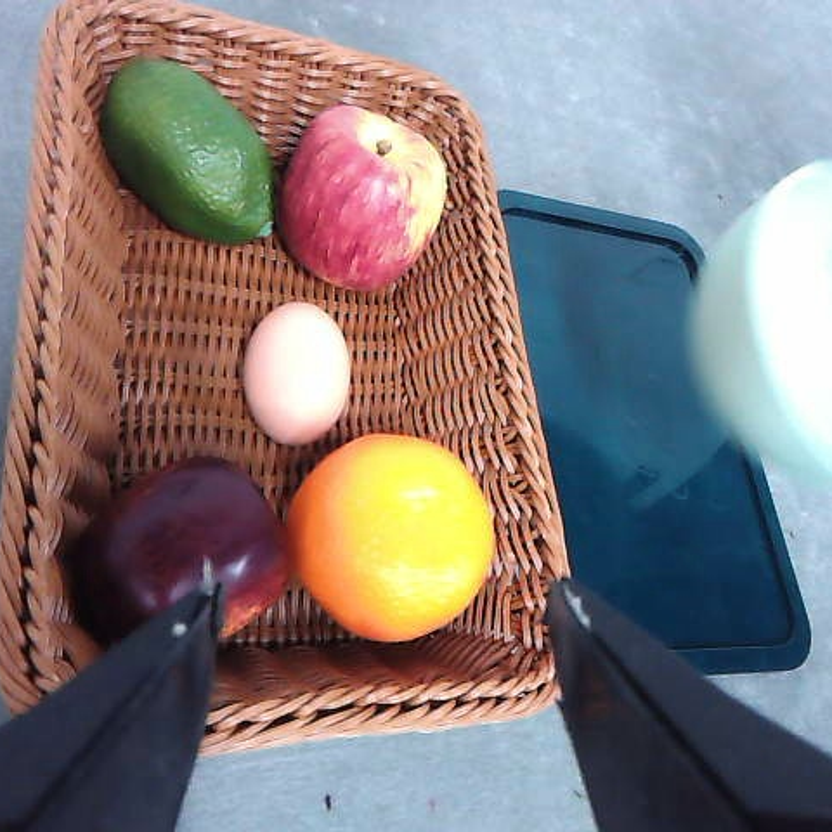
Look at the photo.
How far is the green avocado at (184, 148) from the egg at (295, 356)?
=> 9.4 cm
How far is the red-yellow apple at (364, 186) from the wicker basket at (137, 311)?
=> 10.9 cm
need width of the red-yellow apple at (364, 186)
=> 6.6 cm
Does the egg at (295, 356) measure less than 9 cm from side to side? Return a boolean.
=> true
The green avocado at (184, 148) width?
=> 5.6 cm
